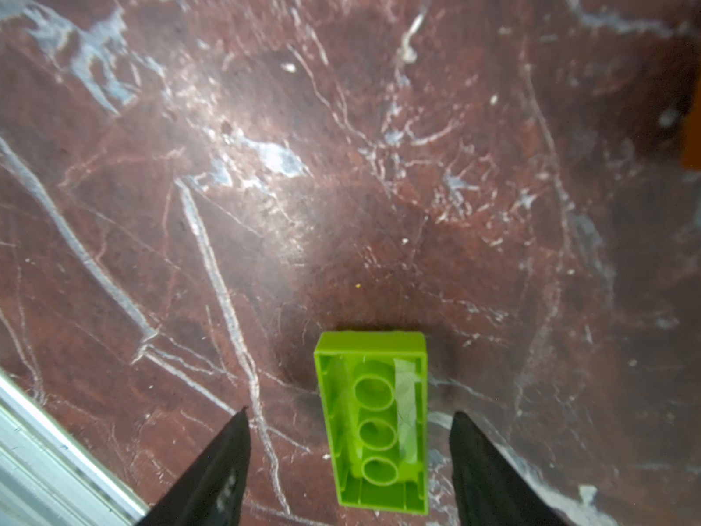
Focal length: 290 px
Give me the direct distance from the light green oblong brick @ column 370, row 423 to the surface at column 32, row 56. Report lengths in centimeters. Roughly is fine. Tell me briefly.
14 centimeters or so.

Work out how far the light green oblong brick @ column 370, row 423 is from the camera's viewpoint. Report lengths in centimeters. Roughly is fine. Tell me briefly.
Roughly 10 centimeters from the viewpoint.

How far off is the surface at column 668, row 477 from whoever took this picture? Report lengths in centimeters. Roughly is fine. Tell me briefly.
10 centimeters from the camera.

Now determine: the surface at column 135, row 234 or the surface at column 110, row 491, which is farther from the camera? Tell me briefly.
It's the surface at column 110, row 491.

Need depth of the surface at column 481, row 329 from the camera. Report lengths in centimeters. Roughly is fine. Tell me briefly.
The surface at column 481, row 329 sits about 9 centimeters away.

What's the distance from my viewpoint to the surface at column 368, row 207? Report lengths in centimeters. Roughly is fine. Tell me briefly.
About 8 centimeters.

How far into the scene is the surface at column 32, row 56, counting from the camera? Report lengths in centimeters. Roughly is fine. Tell me briefly.
About 8 centimeters.

